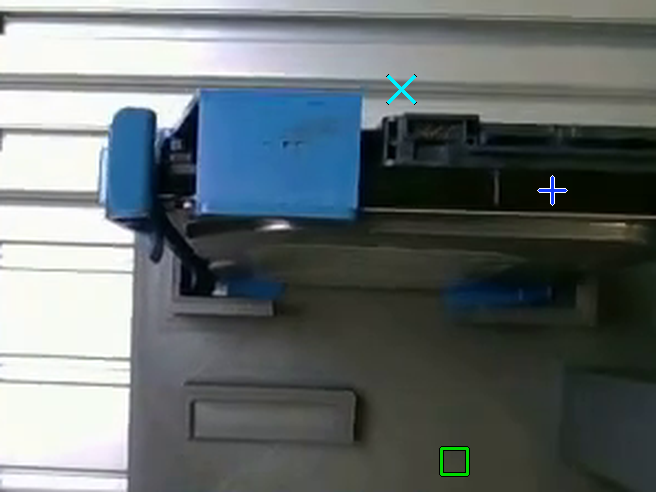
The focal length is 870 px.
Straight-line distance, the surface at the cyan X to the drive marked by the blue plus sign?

Approximately 167 mm.

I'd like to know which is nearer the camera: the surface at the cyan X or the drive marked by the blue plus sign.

The drive marked by the blue plus sign.

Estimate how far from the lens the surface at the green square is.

Approximately 289 mm.

